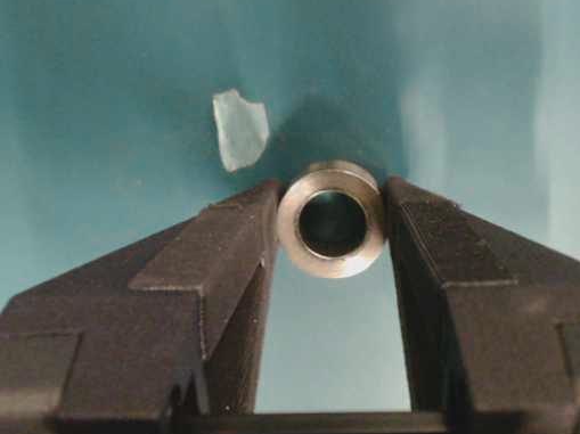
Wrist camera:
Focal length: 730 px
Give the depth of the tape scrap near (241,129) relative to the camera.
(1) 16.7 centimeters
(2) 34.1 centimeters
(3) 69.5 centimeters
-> 1
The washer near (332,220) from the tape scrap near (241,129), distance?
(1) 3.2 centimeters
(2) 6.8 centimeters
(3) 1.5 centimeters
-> 1
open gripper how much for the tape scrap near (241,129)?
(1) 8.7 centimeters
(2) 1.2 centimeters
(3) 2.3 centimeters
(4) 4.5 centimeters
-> 2
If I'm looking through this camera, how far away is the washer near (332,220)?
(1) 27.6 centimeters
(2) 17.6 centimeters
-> 2
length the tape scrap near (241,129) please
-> 1.8 centimeters
